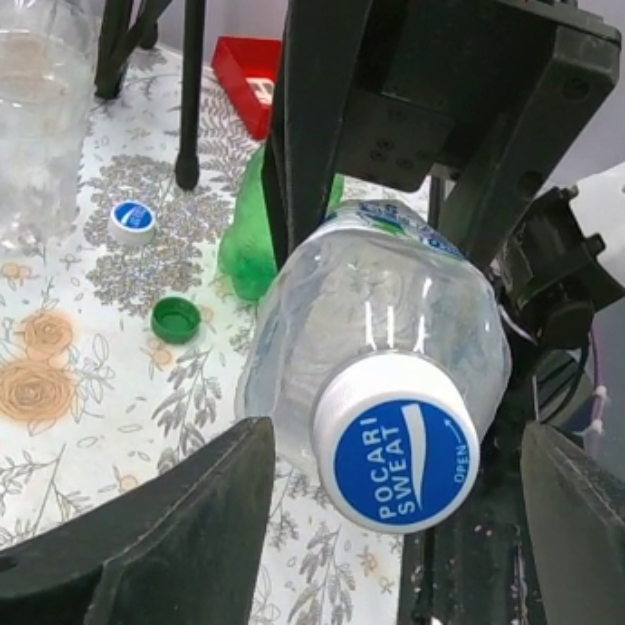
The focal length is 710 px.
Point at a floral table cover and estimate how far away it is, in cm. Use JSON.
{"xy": [2, 453], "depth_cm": 37.3}
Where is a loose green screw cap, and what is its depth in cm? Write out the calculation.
Position in the image: (174, 319)
Endpoints: (152, 309), (196, 331)
Apparent span = sqrt((196 - 152)^2 + (331 - 309)^2) = 49 px
Actual span ≈ 3.1 cm
Distance from the camera = focal length * actual span / apparent span = 710 * 3.1 / 49 = 44.9 cm
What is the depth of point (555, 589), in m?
0.12
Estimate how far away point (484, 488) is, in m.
0.50
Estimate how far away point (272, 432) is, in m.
0.15
